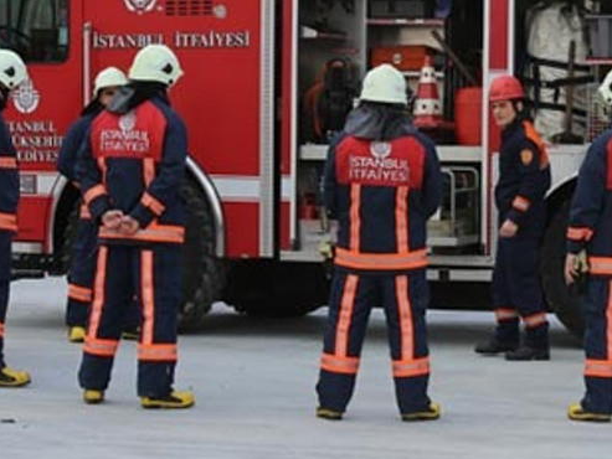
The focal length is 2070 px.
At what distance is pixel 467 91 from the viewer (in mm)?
13685

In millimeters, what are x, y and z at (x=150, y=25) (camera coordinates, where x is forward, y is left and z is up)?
(14299, 1065, 1404)

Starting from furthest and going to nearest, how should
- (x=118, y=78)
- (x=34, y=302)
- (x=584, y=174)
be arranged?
(x=34, y=302)
(x=118, y=78)
(x=584, y=174)

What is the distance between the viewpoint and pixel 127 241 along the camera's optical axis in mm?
10766

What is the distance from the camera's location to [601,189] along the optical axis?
1024cm

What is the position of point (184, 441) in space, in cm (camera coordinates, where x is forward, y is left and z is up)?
(971, 56, -98)

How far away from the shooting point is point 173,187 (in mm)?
10763

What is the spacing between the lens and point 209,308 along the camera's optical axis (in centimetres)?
1428

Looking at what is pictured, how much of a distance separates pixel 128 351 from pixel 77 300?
46 cm

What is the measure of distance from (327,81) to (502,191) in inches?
71.4

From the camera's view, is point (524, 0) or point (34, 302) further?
point (34, 302)

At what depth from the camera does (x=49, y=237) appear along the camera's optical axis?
14.4m

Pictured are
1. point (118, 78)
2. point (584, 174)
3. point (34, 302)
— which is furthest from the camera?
point (34, 302)

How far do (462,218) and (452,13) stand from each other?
4.68 feet

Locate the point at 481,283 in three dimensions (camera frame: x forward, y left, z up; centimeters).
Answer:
(1445, -122, -38)

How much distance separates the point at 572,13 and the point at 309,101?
1887 mm

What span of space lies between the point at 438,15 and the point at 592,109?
128 cm

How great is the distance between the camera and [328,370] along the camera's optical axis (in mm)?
10338

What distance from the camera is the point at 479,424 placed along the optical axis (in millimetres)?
10286

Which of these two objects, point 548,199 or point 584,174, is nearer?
point 584,174

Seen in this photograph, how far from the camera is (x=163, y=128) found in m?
10.8

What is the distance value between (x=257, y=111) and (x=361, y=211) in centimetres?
383

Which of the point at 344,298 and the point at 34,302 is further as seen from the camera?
the point at 34,302
